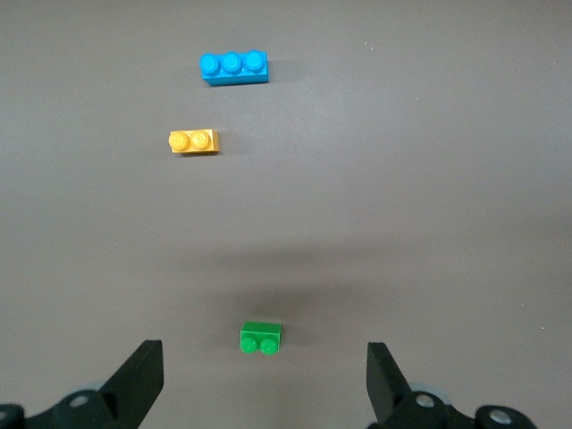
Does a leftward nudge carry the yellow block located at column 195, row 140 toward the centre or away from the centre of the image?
away from the centre
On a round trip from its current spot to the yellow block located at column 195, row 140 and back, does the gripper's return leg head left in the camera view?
no
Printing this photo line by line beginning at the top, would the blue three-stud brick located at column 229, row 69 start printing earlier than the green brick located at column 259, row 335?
yes
